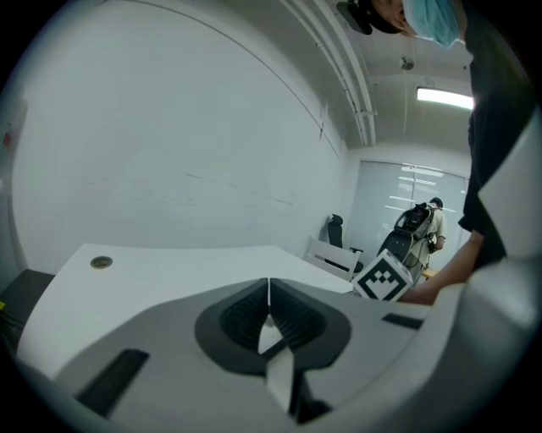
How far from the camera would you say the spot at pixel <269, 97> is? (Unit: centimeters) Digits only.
80.1
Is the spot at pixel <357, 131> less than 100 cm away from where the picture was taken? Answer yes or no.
No
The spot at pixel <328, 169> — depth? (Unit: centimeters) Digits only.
172.0
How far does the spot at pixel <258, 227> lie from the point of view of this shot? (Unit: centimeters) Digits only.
101.4
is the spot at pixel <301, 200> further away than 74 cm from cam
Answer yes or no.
Yes
